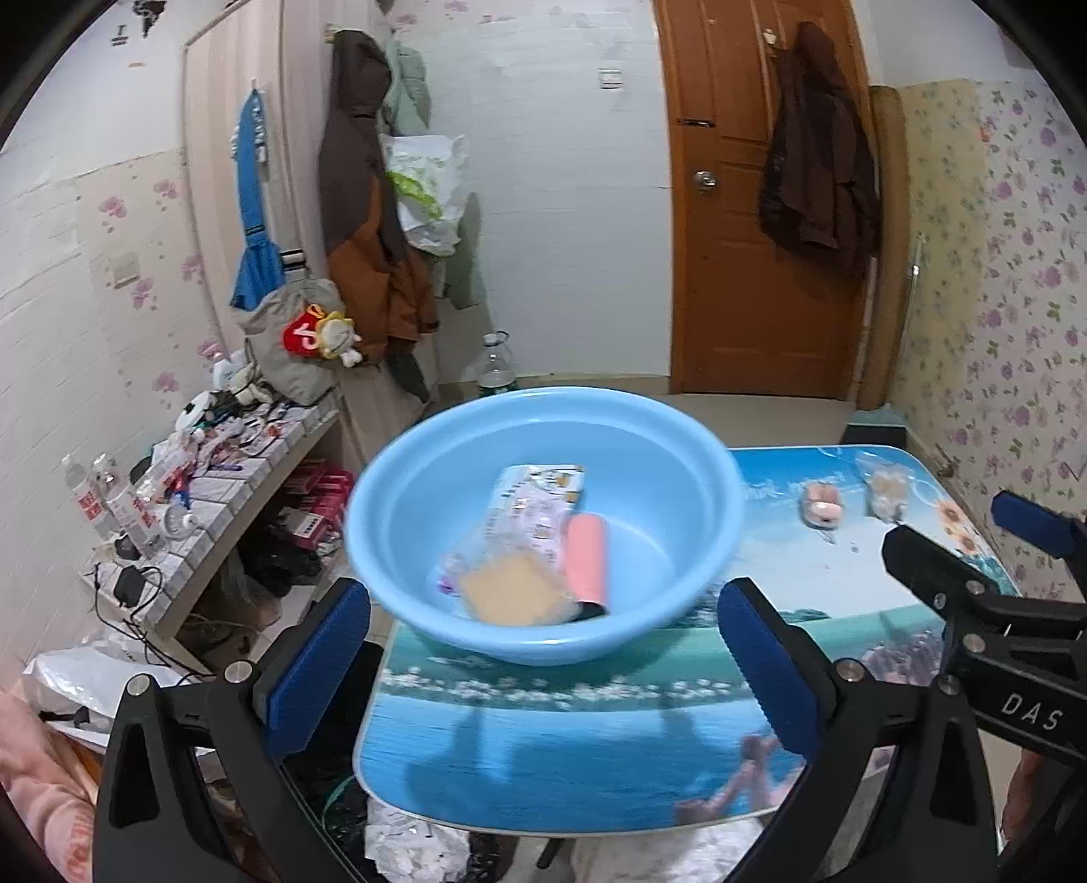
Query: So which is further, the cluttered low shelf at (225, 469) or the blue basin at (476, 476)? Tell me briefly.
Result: The cluttered low shelf is deeper.
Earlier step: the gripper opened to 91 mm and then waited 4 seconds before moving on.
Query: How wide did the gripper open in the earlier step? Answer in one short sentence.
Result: The gripper opened to 91 mm.
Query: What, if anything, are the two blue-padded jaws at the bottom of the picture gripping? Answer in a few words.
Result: Nothing, they look empty.
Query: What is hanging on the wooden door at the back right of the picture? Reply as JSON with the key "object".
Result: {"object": "dark brown jacket"}
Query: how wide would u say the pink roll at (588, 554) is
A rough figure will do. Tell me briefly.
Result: Close to 0.03 m.
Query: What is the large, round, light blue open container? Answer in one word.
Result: Basin
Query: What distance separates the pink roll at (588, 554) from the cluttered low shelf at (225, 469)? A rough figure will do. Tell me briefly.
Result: That's roughly 0.87 m.
